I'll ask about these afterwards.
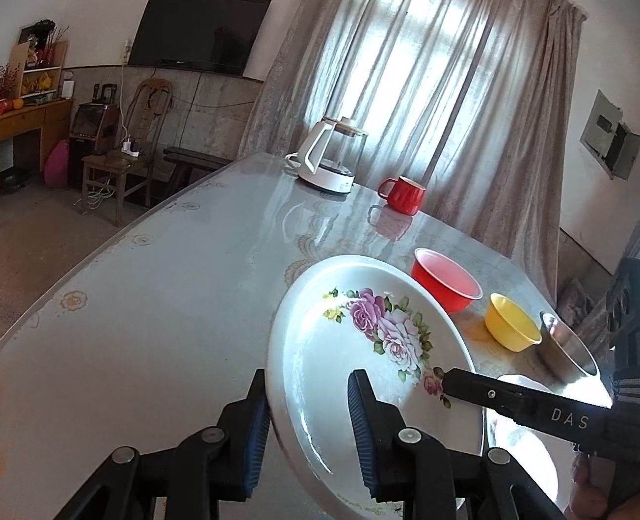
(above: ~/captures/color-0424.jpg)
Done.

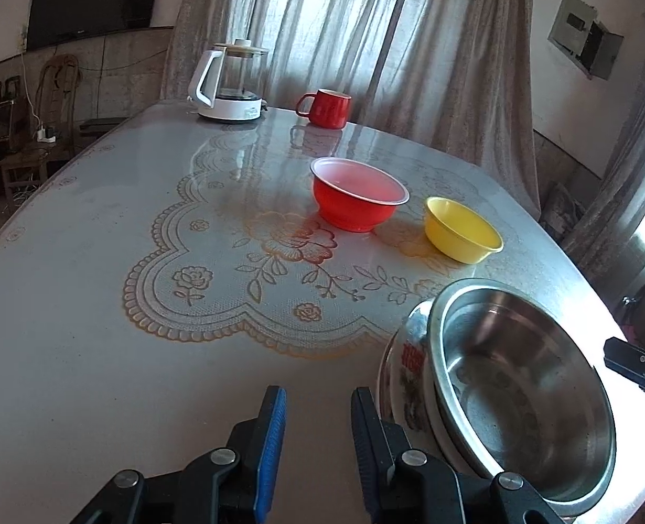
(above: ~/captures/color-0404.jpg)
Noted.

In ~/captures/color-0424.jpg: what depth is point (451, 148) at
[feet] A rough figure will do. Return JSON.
{"estimate_ft": 6}

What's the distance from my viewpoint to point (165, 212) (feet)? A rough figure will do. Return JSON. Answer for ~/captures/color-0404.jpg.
{"estimate_ft": 1}

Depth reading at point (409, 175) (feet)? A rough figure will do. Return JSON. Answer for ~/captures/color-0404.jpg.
{"estimate_ft": 2}

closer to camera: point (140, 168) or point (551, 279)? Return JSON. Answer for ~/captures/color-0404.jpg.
{"estimate": "point (140, 168)"}

